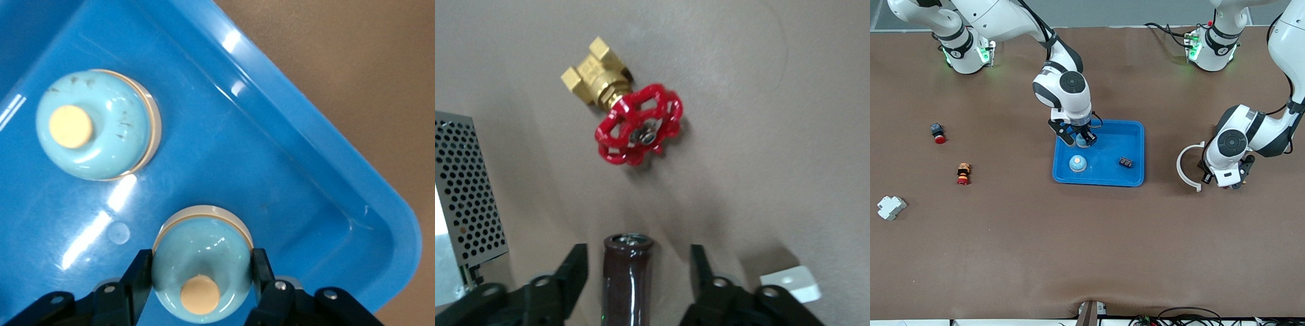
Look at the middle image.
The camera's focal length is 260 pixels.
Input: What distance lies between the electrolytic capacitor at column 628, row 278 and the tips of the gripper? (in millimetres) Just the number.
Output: 20
